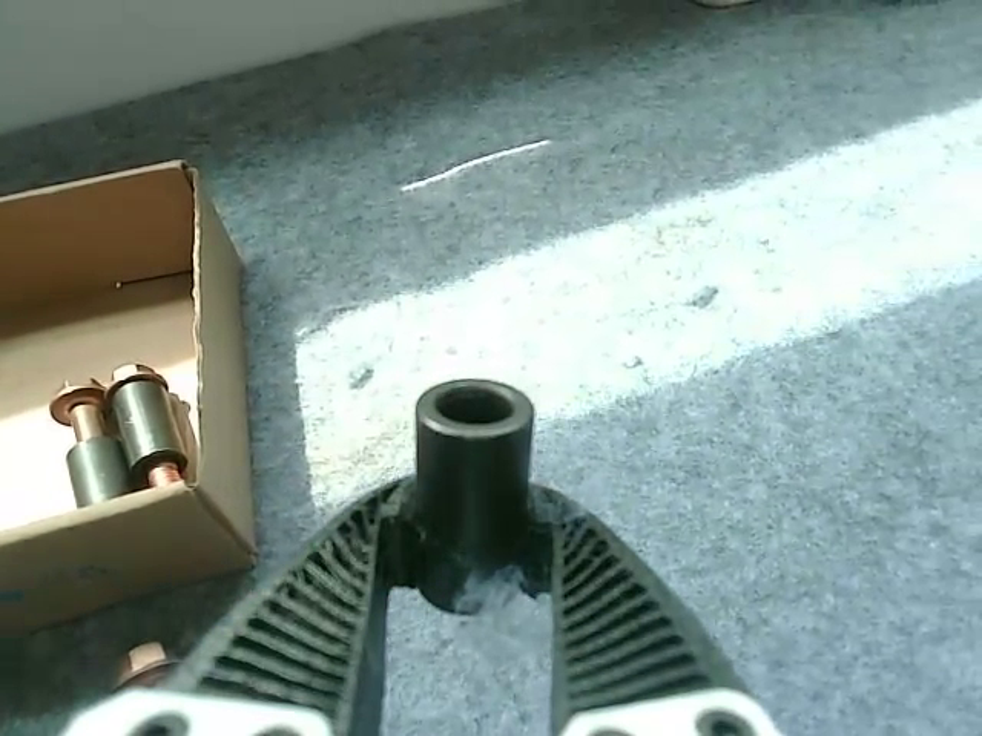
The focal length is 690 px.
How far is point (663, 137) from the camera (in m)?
0.350
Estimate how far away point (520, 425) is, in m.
0.105
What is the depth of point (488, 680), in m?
0.198
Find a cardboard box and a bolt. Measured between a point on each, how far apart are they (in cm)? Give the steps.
Cardboard box: at (120, 261), depth ≈ 29.5 cm
Bolt: at (77, 405), depth ≈ 24.8 cm
Gap in the image plane ≈ 6.0 cm
Depth gap = 29.5 - 24.8 = 4.7 cm
Distance = √(gap in the image plane² + depth gap²) = √(6.0² + 4.7²) = 7.6 cm
